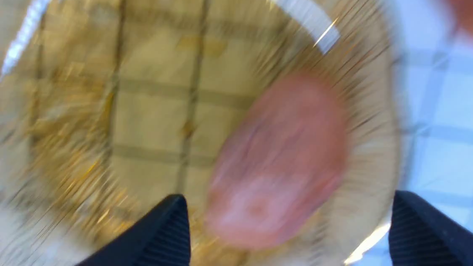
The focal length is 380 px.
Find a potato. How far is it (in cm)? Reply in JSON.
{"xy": [283, 156], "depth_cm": 19.8}
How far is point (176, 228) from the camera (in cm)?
10.4
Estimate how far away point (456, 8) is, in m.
0.209
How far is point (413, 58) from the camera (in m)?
0.231
